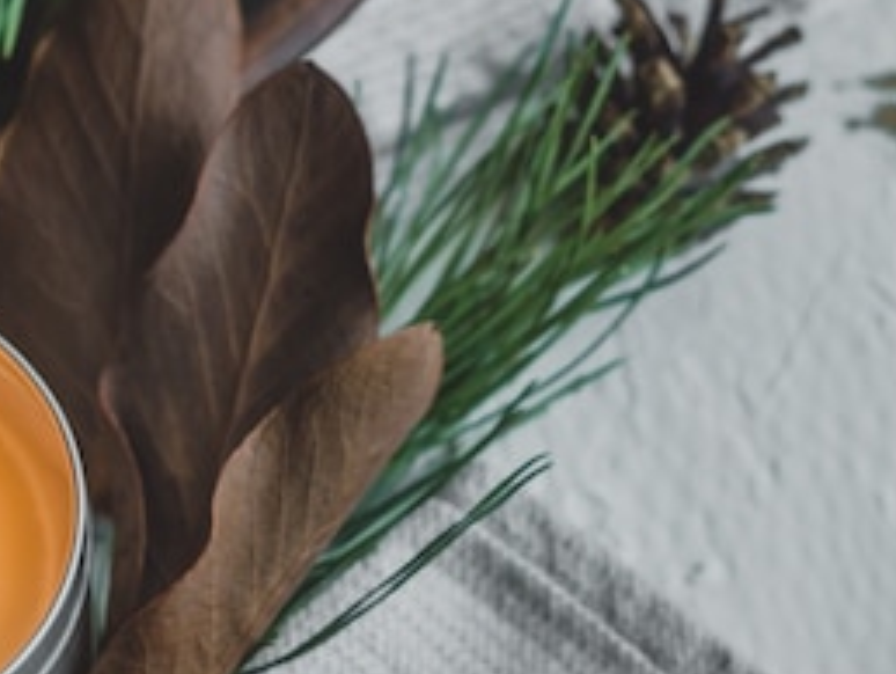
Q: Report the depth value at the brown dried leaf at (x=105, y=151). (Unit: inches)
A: 25.2 inches.
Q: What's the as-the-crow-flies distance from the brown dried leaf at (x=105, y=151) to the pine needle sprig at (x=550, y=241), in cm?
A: 7.7 centimeters.
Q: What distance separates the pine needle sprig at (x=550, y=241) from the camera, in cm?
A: 67.9 centimeters.
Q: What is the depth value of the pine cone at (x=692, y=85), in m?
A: 0.680 meters.
